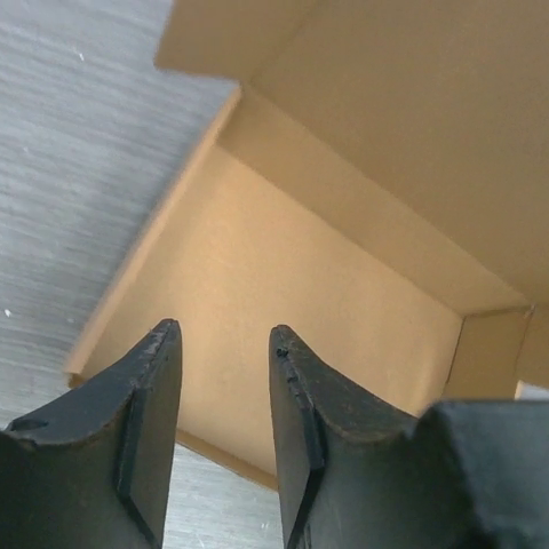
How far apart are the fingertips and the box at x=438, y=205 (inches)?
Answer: approx 7.4in
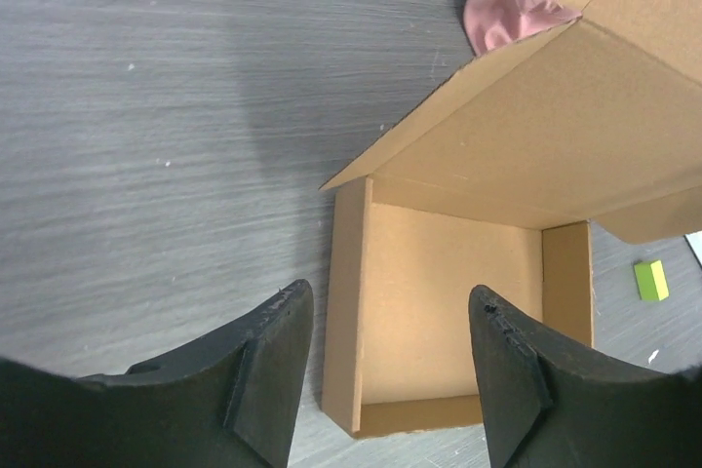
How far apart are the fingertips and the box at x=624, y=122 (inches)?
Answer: approx 6.7in
